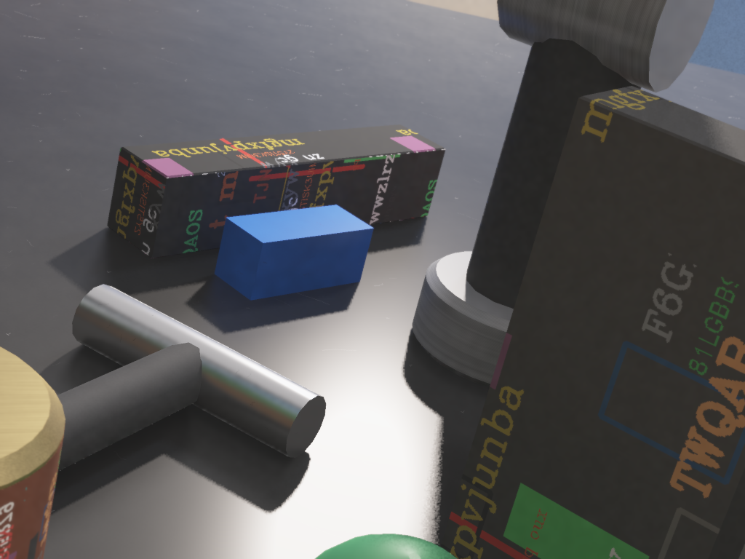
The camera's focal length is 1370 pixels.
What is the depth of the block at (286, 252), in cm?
71.2
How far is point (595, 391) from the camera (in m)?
0.434
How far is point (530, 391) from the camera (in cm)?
44.9
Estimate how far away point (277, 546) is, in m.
0.482
